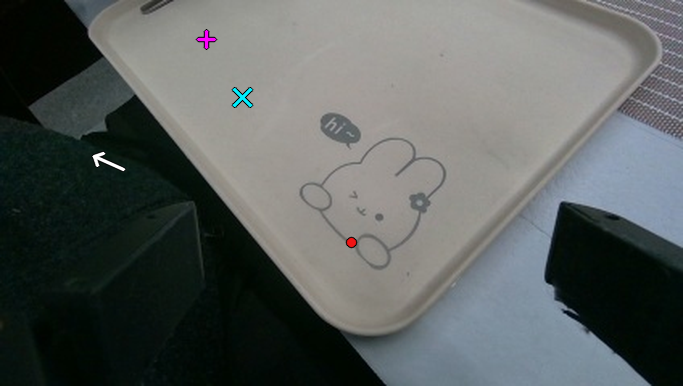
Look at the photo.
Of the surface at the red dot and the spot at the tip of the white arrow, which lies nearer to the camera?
The surface at the red dot
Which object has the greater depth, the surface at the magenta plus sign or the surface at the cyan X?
The surface at the magenta plus sign
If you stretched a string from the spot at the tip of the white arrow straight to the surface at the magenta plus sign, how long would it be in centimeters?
13.0 cm
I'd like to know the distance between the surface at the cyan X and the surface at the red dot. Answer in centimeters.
14.0 cm
